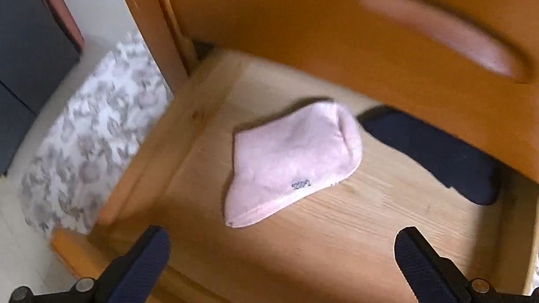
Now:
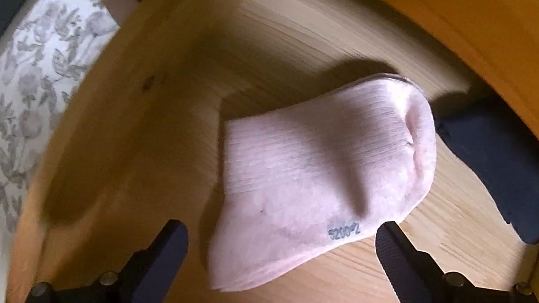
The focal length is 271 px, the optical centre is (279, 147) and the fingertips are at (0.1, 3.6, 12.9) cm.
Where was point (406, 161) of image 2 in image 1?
[335, 144]
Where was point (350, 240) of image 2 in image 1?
[307, 192]
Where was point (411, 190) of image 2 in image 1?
[347, 163]
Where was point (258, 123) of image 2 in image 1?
[251, 133]
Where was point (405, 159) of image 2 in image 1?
[335, 143]
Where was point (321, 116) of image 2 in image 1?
[284, 126]
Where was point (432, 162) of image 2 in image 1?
[358, 145]
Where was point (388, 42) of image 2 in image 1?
[326, 85]
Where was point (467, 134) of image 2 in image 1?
[386, 127]
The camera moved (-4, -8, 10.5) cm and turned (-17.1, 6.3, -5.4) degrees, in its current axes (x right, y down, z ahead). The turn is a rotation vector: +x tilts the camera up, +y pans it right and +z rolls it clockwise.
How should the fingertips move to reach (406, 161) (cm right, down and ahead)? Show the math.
Same point in image 1: (335, 144)
Lens distortion: small
Corrected for the turn = (335, 144) rotated by (17.1, -6.3, 5.4) degrees = (310, 65)
Shift in x = 310 - 406 = -96 px
Pixels from centre = 310 - 279 = 31 px
Depth = (focal length * move right - pixels from centre * move ahead) / shift = (271 * (-4) - 31 * 10.5) / (-96) = (-1084 - 325.5) / (-96) = -1409.5 / (-96) = 14.7 cm
Right of the camera ~ 7.4 cm
Down from the camera ~ 0.8 cm
From the fingertips = (right, down, depth) - fingertips = (7.4, 0.8, 14.7) - (0.1, 3.6, 12.9) = (7.3, -2.8, 1.8) cm
Is that point where the fingertips would close? no
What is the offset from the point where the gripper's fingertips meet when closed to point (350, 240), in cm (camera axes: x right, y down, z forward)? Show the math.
Same point in image 1: (307, 192)
Lens distortion: small
Corrected for the turn = (307, 192) rotated by (17.1, -6.3, 5.4) degrees = (276, 112)
Shift in y = 112 - 240 = -128 px
Pixels from centre = 112 - 147 = -35 px
Depth = (focal length * move down - pixels from centre * move ahead) / shift = (271 * (-8) - (-35) * 10.5) / (-128) = (-2168 - (-367.5)) / (-128) = -1800.5 / (-128) = 14.1 cm
Right of the camera ~ 3.9 cm
Down from the camera ~ 5.2 cm
From the fingertips = (right, down, depth) - fingertips = (3.9, 5.2, 14.1) - (0.1, 3.6, 12.9) = (3.8, 1.6, 1.2) cm
Is that point where the fingertips would close? maybe
